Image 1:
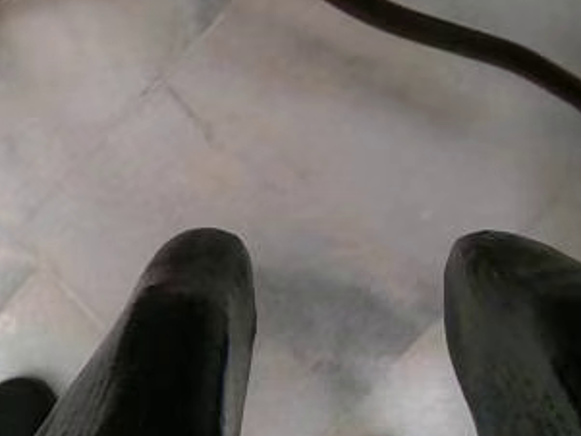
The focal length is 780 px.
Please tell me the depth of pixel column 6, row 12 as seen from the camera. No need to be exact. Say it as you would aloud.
seventy-three centimetres
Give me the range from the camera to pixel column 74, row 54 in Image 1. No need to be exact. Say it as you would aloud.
seventy-two centimetres
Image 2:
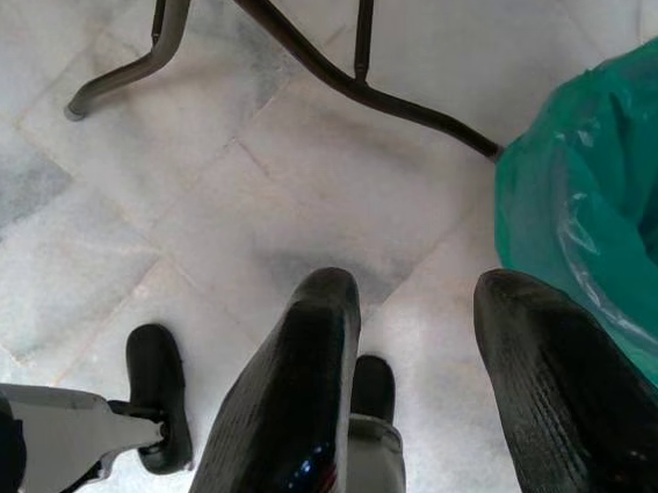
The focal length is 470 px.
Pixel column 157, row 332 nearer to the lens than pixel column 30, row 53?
yes
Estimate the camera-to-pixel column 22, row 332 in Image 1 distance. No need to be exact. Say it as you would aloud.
sixty-seven centimetres
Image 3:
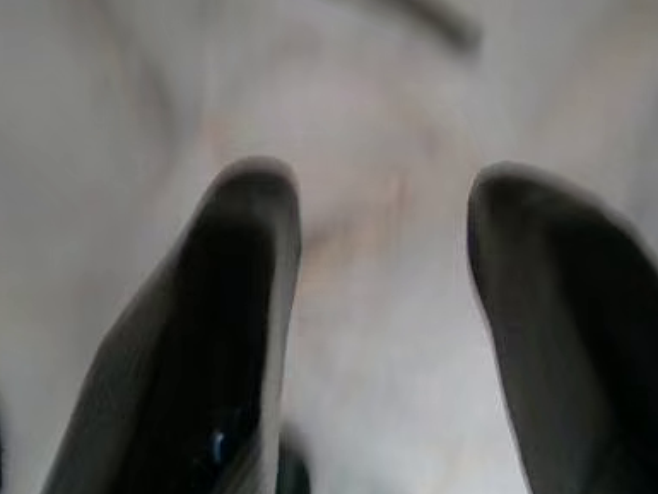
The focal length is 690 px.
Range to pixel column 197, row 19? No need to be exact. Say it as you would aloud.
seventy-two centimetres
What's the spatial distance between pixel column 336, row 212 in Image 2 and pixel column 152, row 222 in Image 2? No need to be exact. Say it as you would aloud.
twenty-seven centimetres
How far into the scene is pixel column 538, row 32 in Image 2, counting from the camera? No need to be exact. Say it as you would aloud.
seventy centimetres
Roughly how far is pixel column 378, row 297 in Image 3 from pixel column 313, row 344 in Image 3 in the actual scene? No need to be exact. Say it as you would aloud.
eight centimetres
